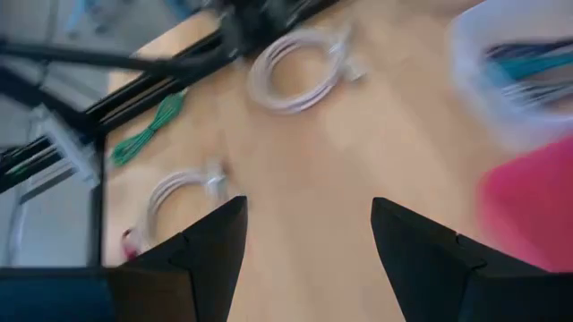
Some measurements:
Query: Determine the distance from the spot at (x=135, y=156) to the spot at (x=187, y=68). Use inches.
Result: 6.8 inches
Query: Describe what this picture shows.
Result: A blurry view past two dark gripper fingers shows a light wooden surface with whitish cables, a green bundle, a pale container holding cables and a pink object.
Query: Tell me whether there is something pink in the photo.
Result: Yes, there is a blurry pink object at the right edge.
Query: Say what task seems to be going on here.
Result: Sorting or picking up cables
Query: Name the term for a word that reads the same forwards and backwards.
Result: A palindrome
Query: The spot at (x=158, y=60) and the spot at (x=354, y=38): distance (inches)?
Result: 12.3 inches
